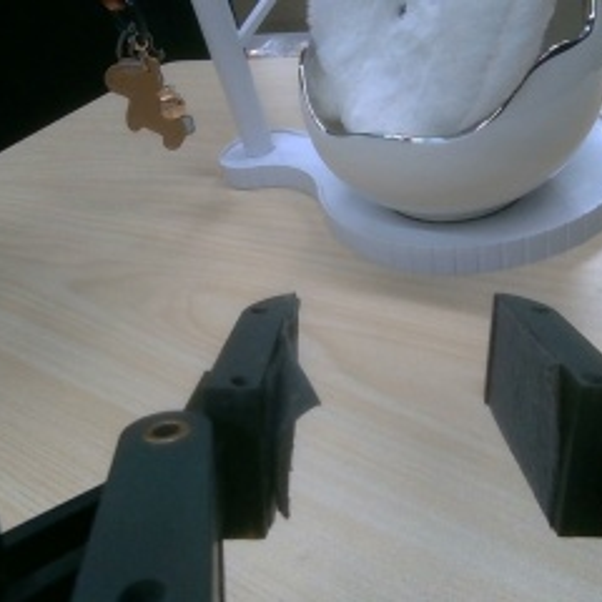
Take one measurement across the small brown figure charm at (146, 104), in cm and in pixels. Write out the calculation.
Actual size: about 3.3 cm
Edges: (126, 118), (173, 88)
Apparent size = sqrt((173 - 126)^2 + (118 - 88)^2) = 56 px
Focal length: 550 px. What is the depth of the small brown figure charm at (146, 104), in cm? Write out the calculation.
Depth = focal length * actual size / apparent size = 550 * 3.3 / 56 = 32.4 cm
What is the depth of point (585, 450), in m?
0.073
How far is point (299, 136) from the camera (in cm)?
37.3
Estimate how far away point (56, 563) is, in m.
0.062
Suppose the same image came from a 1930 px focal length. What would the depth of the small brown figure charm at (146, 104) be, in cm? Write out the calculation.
Depth = focal length * actual size / apparent size = 1930 * 3.3 / 56 = 113.7 cm
